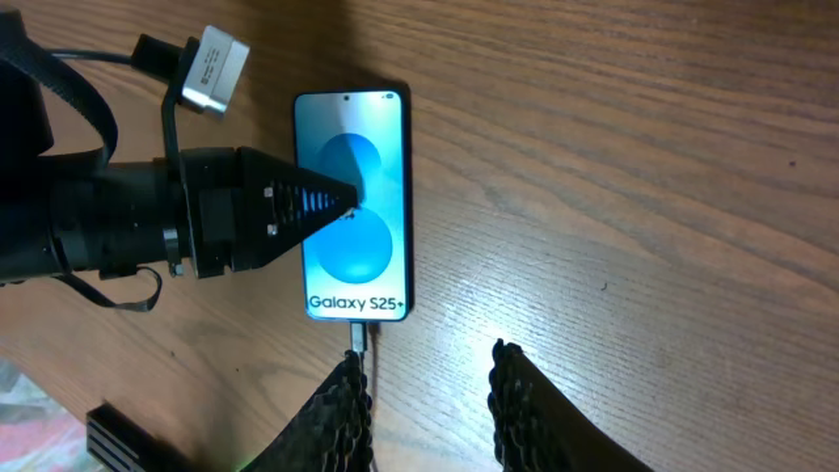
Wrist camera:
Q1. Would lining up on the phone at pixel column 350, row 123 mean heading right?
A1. No

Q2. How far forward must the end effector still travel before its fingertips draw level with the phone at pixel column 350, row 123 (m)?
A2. 0.21 m

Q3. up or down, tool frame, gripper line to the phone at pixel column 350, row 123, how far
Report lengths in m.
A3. Up by 0.02 m

